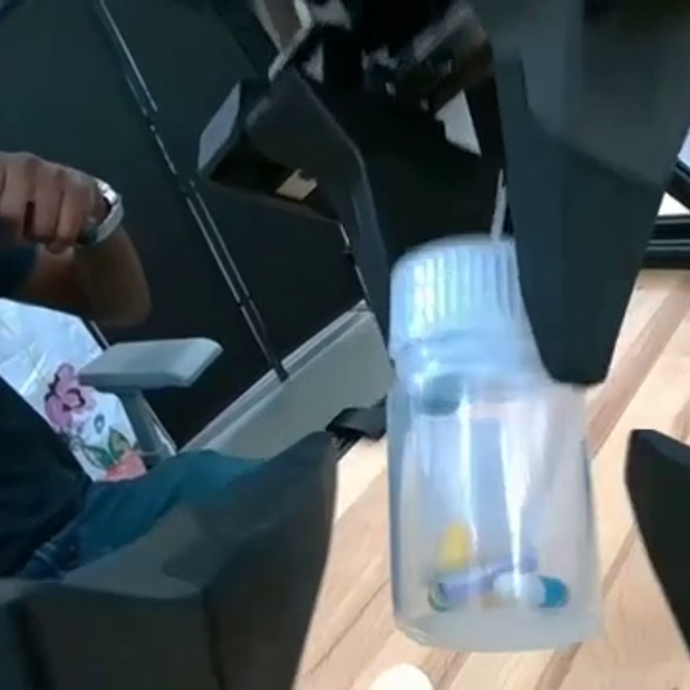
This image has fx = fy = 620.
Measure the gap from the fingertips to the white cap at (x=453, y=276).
Roughly 1.3 in.
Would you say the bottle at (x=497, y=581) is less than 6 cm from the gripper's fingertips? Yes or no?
Yes
